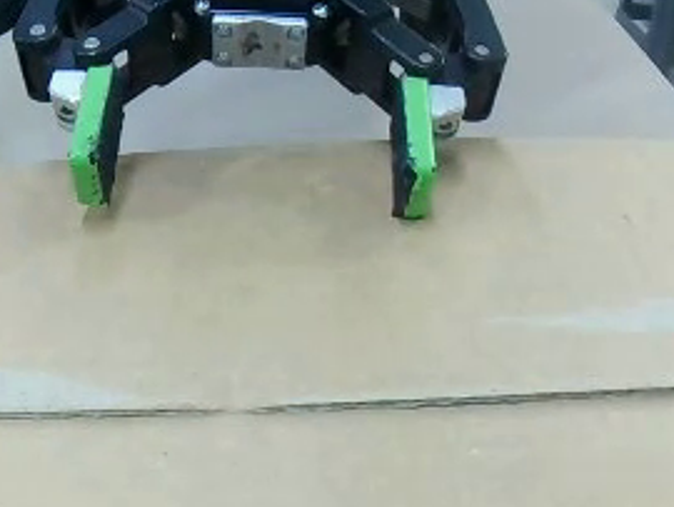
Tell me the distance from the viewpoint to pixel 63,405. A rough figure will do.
20 cm
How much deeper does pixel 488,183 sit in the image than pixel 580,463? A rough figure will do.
8 cm
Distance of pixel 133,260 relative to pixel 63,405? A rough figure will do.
6 cm
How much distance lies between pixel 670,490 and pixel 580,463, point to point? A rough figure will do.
2 cm
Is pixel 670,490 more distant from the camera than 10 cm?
Yes
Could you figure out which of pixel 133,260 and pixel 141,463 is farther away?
Pixel 133,260
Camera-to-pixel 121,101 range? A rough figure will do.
27 cm
